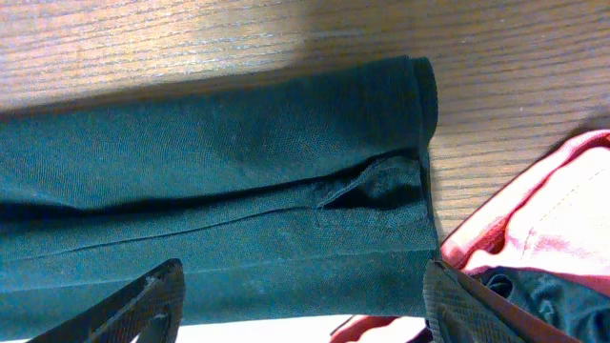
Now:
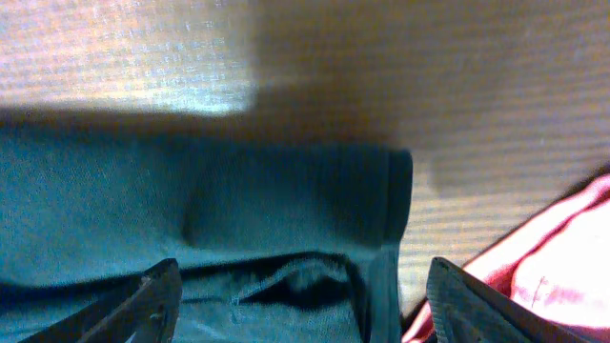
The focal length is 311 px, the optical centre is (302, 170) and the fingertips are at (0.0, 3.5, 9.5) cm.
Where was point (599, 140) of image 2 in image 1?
[572, 108]
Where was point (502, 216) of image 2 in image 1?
[494, 175]
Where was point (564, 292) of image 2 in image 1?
[551, 241]
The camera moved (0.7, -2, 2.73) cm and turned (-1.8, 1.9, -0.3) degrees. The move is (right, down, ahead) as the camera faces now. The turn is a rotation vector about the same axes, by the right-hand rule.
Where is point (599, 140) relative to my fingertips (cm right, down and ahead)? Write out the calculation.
In image 1: (572, 108)
Lens distortion: small
Without the rotation = (572, 108) rotated by (1.8, -1.9, 0.3) degrees = (556, 101)
Shift in x = 556 - 599 = -43 px
Pixels from centre = 556 - 302 = 254 px
Depth = (focal length * move right - pixels from centre * move ahead) / shift = (311 * 0.7 - 254 * 2.73) / (-43) = (217.7 - 693.42) / (-43) = -475.72 / (-43) = 11.1 cm
Right of the camera: about 10.8 cm
Down from the camera: about -1.1 cm
From the fingertips = (right, down, depth) - fingertips = (10.8, -1.1, 11.1) - (0.0, 3.5, 9.5) = (10.8, -4.6, 1.6) cm
Would closing now pinch that exact spot? no
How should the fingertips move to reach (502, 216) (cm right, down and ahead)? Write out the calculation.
In image 1: (494, 175)
Lens distortion: small
Without the rotation = (494, 175) rotated by (1.8, -1.9, 0.3) degrees = (480, 166)
Shift in y = 166 - 216 = -50 px
Pixels from centre = 166 - 170 = -4 px
Depth = (focal length * move down - pixels from centre * move ahead) / shift = (311 * (-2) - (-4) * 2.73) / (-50) = (-622 - (-10.92)) / (-50) = -611.08 / (-50) = 12.2 cm
Right of the camera: about 8.0 cm
Down from the camera: about 1.9 cm
From the fingertips = (right, down, depth) - fingertips = (8.0, 1.9, 12.2) - (0.0, 3.5, 9.5) = (8.0, -1.6, 2.7) cm
Would closing now pinch that exact spot? no
